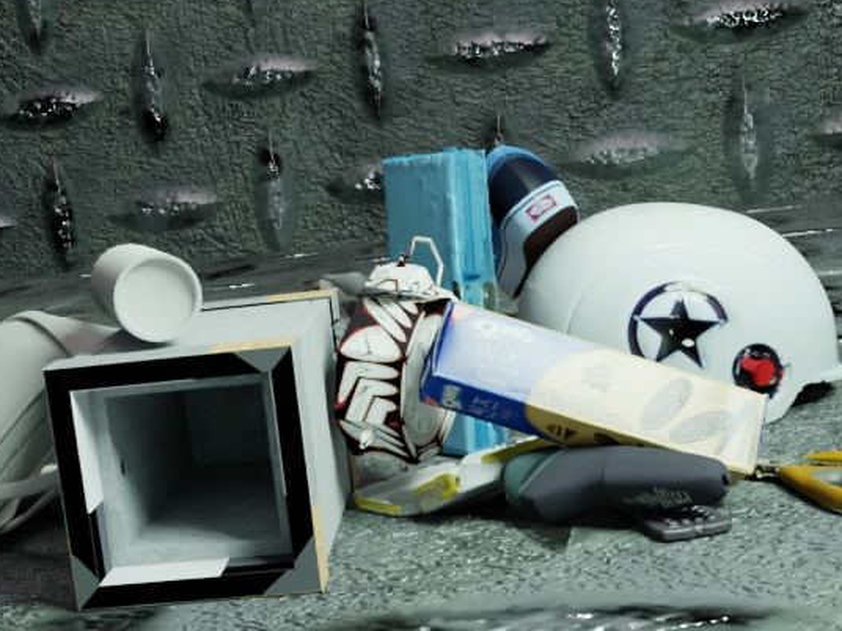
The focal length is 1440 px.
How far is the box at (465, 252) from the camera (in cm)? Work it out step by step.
Edge pixels: (430, 153), (464, 454)
True span across the view: about 23.3 cm
Span in the image = sqrt((464 - 430)^2 + (454 - 153)^2) = 303 px
Depth = focal length * true span / span in the image = 1440 * 23.3 / 303 = 110.7 cm
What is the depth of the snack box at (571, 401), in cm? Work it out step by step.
Edge pixels: (432, 350), (758, 447)
True span across the view: about 21.1 cm
Span in the image = sqrt((758 - 432)^2 + (447 - 350)^2) = 340 px
Depth = focal length * true span / span in the image = 1440 * 21.1 / 340 = 89.4 cm
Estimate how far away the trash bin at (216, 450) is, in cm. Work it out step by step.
Edge pixels: (204, 302), (204, 600)
True span across the view: about 19.2 cm
Span in the image = 600 - 302 = 298 px
Depth = focal length * true span / span in the image = 1440 * 19.2 / 298 = 92.8 cm
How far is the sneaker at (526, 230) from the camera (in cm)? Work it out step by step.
Edge pixels: (503, 145), (516, 296)
True span across the view: about 13.2 cm
Span in the image = sqrt((516 - 503)^2 + (296 - 145)^2) = 152 px
Depth = focal length * true span / span in the image = 1440 * 13.2 / 152 = 125.1 cm
